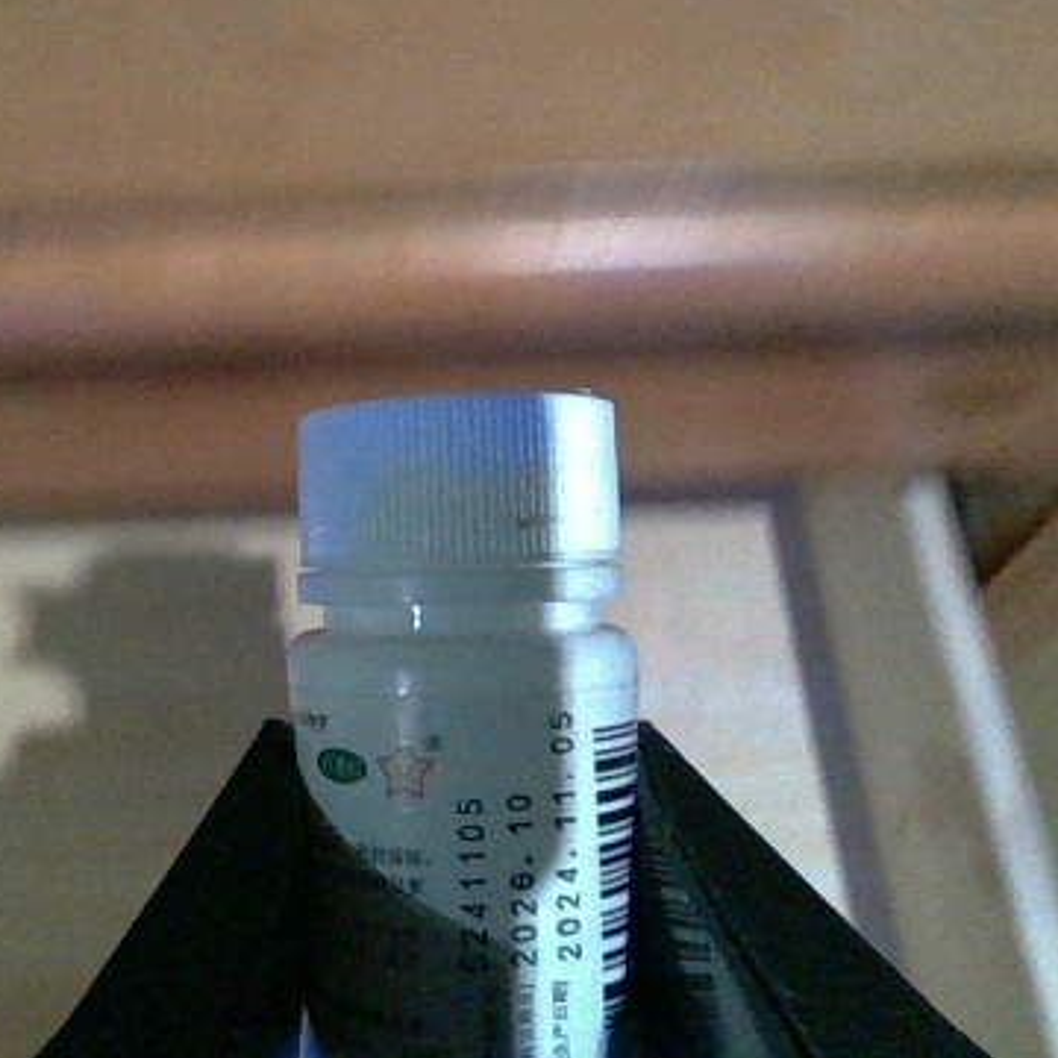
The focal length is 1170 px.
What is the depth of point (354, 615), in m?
0.087
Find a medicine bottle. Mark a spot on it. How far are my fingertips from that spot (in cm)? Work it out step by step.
Where the fingertips would meet: at (448, 770), depth ≈ 10.0 cm
Medicine bottle: at (462, 686), depth ≈ 8.1 cm
Forward = object depth − fingertip depth = 8.1 − 10.0 = -1.9 cm
Right of the fingertips ≈ -0.1 cm
Down from the fingertips ≈ -1.0 cm
Straight-line distance = √(forward² + right² + down²) = √((-1.9)² + (-0.1)² + (-1.0)²) = 2.1 cm
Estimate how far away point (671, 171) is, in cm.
16.9
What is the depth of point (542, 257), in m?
0.172
